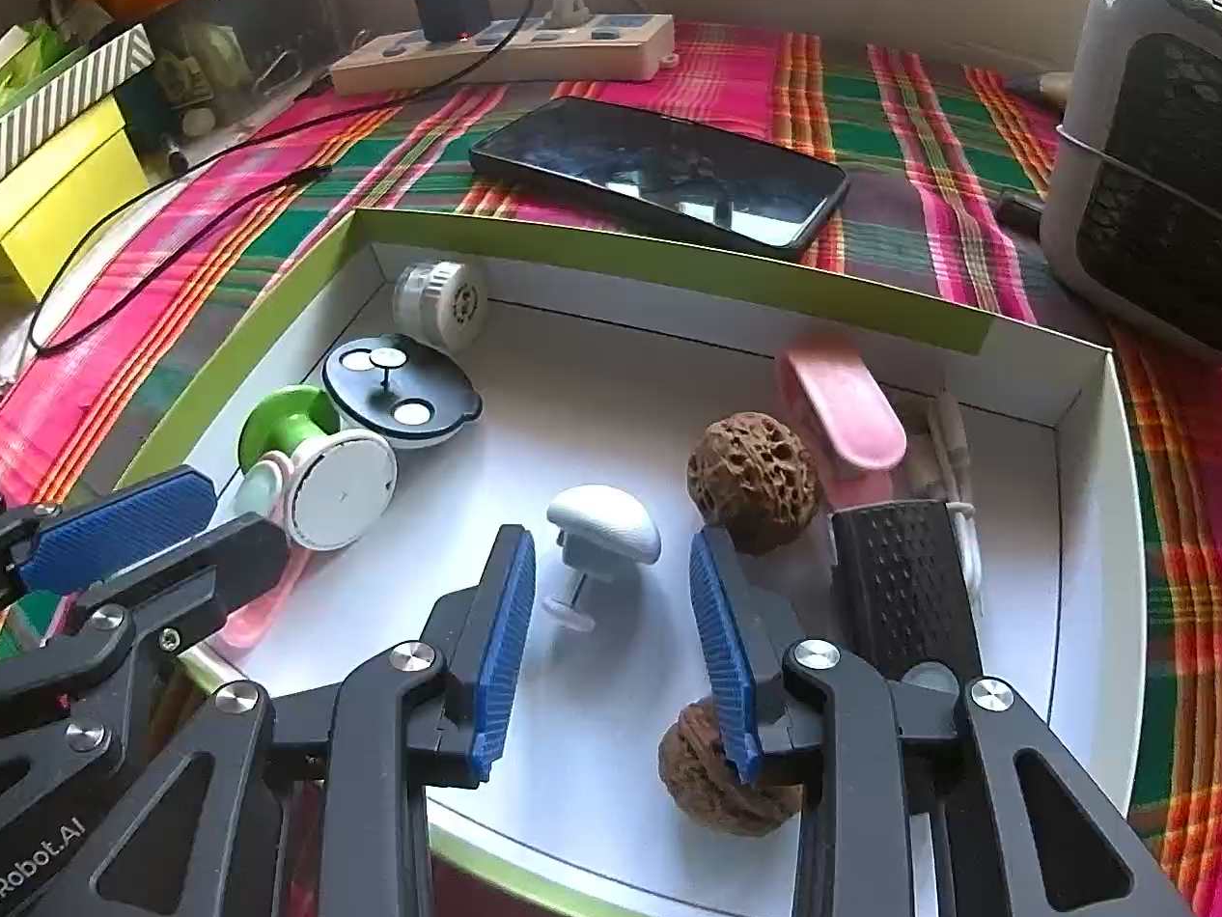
Measured point to point, the pink clip at (839, 410) and the walnut at (753, 485) are 29 mm apart.
The width of the walnut at (753, 485) is 28 mm.
Looking through the camera, the pink clip at (839, 410) is about 129 mm away.
